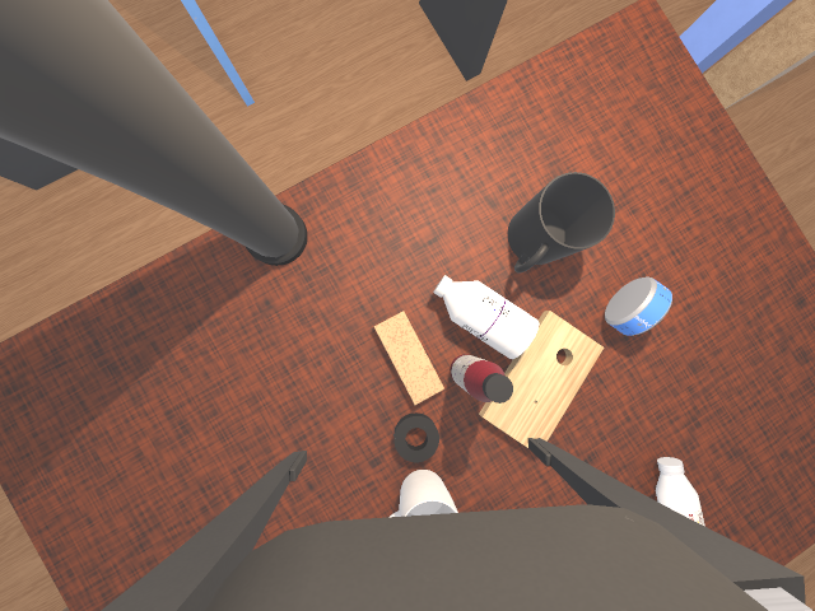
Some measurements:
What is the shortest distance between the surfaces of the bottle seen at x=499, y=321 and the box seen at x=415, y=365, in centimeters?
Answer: 5.1
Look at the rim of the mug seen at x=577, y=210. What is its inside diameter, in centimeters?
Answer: 9.3
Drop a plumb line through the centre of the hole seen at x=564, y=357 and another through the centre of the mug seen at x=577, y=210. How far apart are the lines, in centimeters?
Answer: 19.2
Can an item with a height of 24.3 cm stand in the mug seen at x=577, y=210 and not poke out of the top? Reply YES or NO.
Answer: NO
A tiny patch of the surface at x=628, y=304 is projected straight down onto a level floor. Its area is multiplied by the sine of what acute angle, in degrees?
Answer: 0
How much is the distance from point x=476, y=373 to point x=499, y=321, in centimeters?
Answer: 9.4
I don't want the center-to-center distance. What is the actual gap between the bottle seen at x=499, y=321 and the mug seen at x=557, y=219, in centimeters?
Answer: 4.0
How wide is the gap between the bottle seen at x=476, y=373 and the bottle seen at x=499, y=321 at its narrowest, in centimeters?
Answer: 2.4
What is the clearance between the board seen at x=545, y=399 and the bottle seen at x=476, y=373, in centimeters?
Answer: 2.8
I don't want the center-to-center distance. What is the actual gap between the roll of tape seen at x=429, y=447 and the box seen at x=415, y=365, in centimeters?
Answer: 1.5
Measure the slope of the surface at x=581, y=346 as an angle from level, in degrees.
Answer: 0
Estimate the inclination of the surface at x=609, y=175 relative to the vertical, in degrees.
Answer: 90
